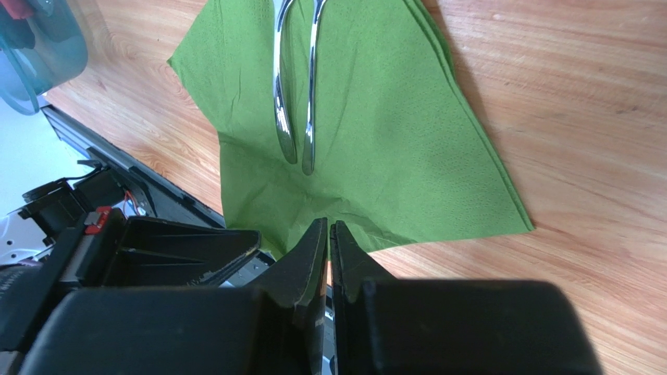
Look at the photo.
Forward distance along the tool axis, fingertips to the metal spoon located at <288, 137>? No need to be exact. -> 9 cm.
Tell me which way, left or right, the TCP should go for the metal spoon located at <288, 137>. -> Left.
